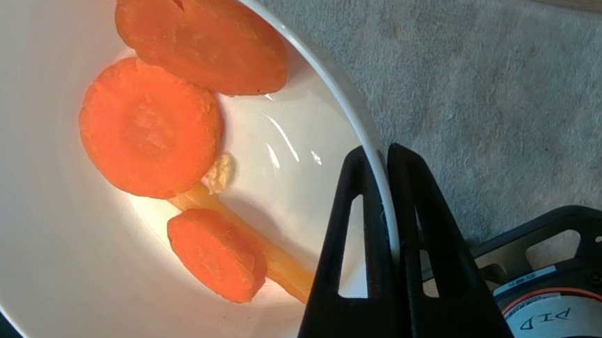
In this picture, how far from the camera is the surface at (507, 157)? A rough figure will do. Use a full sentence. The range from the camera to the surface at (507, 157) is 71 cm.
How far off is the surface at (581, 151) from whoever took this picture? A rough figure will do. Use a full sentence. Seen from the camera, the surface at (581, 151) lies at a depth of 67 cm.
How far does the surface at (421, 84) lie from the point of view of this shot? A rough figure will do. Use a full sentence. The distance from the camera to the surface at (421, 84) is 74 cm.
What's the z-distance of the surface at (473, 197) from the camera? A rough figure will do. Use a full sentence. The estimated depth of the surface at (473, 197) from the camera is 74 cm.
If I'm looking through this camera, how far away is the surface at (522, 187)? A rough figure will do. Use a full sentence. The camera sees the surface at (522, 187) at a depth of 71 cm.
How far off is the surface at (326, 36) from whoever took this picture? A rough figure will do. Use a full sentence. The camera is separated from the surface at (326, 36) by 78 cm.
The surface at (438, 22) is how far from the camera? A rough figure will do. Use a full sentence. The z-distance from the camera to the surface at (438, 22) is 71 cm.
